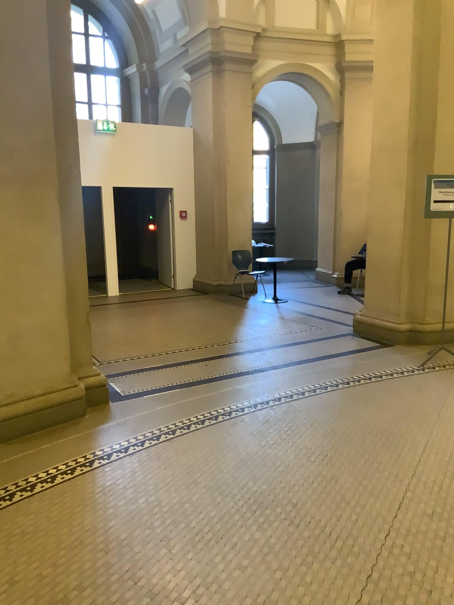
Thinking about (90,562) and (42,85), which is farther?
(42,85)

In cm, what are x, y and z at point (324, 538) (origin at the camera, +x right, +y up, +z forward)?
(46, -113, 233)

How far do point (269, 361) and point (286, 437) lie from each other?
63.0 inches

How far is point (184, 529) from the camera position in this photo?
242cm

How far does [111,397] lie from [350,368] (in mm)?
2188

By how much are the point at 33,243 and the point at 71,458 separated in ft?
4.79

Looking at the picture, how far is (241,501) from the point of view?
2.64 meters

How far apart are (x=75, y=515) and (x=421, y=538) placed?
167 cm

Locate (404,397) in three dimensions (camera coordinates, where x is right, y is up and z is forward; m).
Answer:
(1.43, -0.81, 4.03)

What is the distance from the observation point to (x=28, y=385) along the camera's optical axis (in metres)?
3.54

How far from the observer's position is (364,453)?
3.12m

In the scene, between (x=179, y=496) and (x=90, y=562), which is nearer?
(x=90, y=562)

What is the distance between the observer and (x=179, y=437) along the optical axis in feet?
11.1

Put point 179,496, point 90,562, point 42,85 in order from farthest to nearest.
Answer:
point 42,85, point 179,496, point 90,562

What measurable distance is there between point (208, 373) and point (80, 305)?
1.40 meters

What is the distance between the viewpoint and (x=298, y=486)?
2766mm

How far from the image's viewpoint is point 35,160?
3396 millimetres

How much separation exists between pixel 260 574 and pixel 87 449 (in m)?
1.53

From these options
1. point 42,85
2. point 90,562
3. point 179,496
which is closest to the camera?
point 90,562

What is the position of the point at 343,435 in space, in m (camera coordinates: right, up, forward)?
(0.79, -0.94, 3.39)

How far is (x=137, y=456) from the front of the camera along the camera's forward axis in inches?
123

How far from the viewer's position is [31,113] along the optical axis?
10.9 feet
